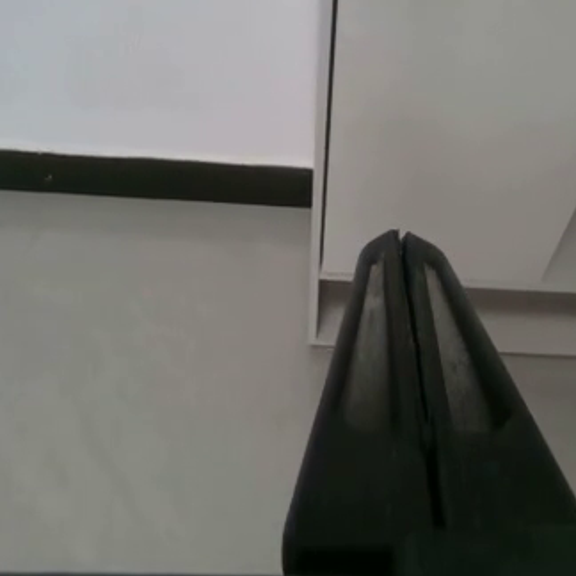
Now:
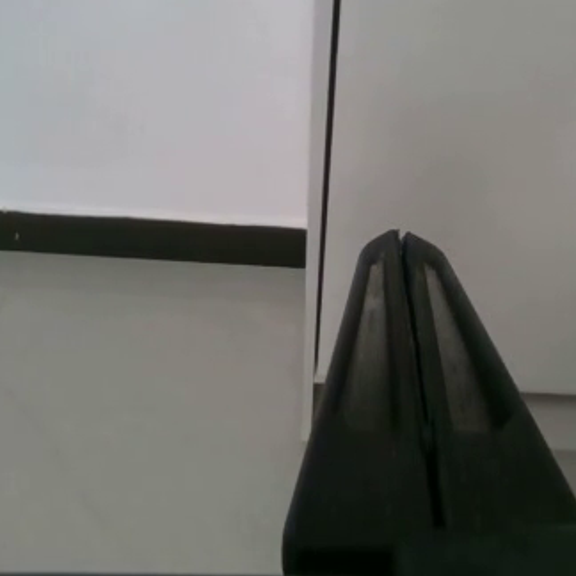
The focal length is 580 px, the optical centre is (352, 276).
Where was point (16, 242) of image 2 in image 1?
[49, 183]
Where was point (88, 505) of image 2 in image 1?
[124, 397]
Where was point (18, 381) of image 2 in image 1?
[57, 298]
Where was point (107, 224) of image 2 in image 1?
[132, 165]
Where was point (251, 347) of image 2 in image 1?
[263, 271]
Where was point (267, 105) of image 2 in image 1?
[278, 51]
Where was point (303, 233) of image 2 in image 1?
[309, 173]
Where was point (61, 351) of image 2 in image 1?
[93, 274]
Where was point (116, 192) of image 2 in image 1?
[141, 134]
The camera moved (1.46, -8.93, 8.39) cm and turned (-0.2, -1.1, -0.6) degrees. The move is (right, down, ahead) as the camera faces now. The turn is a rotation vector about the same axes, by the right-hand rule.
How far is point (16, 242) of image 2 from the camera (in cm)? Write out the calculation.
In image 1: (49, 183)
Lens distortion: small
Without the rotation = (49, 183) rotated by (0.2, 1.1, 0.6) degrees = (64, 179)
Shift in y = 179 - 242 = -63 px
Pixels from centre = 179 - 276 = -97 px
Depth = (focal length · move down - pixels from centre · move ahead) / shift = (580 · (-8.93) - (-97) · 8.39) / (-63) = (-5179.4 - (-813.83)) / (-63) = -4365.57 / (-63) = 69.3 cm
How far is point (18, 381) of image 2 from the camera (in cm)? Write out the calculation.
In image 1: (57, 298)
Lens distortion: small
Without the rotation = (57, 298) rotated by (0.2, 1.1, 0.6) degrees = (71, 293)
Shift in y = 293 - 381 = -88 px
Pixels from centre = 293 - 276 = 17 px
Depth = (focal length · move down - pixels from centre · move ahead) / shift = (580 · (-8.93) - 17 · 8.39) / (-88) = (-5179.4 - 142.63) / (-88) = -5322.03 / (-88) = 60.5 cm
